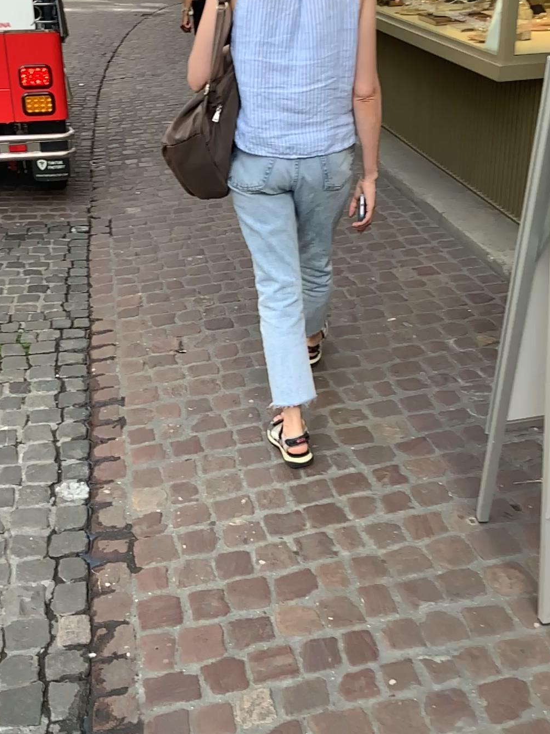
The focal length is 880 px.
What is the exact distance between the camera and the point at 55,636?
2000 mm

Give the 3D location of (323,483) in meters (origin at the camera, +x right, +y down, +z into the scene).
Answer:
(0.14, 0.32, 2.47)

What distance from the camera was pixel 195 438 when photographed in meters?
2.71

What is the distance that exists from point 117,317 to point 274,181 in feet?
4.48

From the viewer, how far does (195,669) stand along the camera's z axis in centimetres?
191

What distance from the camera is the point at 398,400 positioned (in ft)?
9.29

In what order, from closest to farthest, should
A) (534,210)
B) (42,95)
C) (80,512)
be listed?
(534,210)
(80,512)
(42,95)

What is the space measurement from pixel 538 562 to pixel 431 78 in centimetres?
267

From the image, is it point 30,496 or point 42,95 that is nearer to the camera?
point 30,496

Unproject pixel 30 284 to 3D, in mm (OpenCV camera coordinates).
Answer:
(-1063, -356, 3789)

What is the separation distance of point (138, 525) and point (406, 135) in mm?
2957

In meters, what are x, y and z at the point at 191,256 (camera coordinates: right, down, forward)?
(-0.39, -0.51, 4.06)

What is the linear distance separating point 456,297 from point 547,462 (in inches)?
66.0

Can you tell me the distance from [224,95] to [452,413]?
47.2 inches

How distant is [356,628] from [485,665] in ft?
0.93

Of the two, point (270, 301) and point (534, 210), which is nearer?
point (534, 210)

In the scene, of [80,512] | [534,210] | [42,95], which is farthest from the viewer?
[42,95]

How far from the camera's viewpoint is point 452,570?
84.3 inches

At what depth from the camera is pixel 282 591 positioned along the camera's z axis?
2.11 meters

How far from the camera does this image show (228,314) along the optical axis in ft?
11.5

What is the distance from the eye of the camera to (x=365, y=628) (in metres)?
1.99

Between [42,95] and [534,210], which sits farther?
[42,95]

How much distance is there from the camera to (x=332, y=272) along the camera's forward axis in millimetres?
3809
